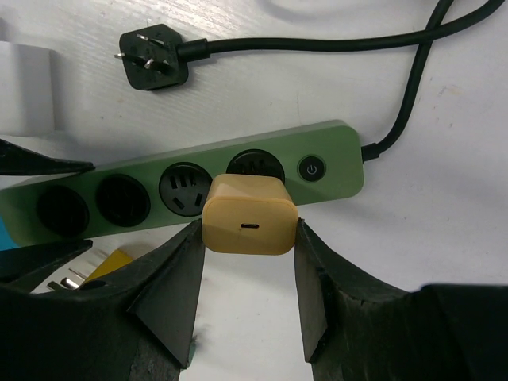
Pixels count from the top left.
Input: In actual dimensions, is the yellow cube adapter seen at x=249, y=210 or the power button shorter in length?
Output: The power button
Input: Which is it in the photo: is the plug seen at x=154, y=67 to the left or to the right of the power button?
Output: Left
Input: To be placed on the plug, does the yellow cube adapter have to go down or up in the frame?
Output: Up
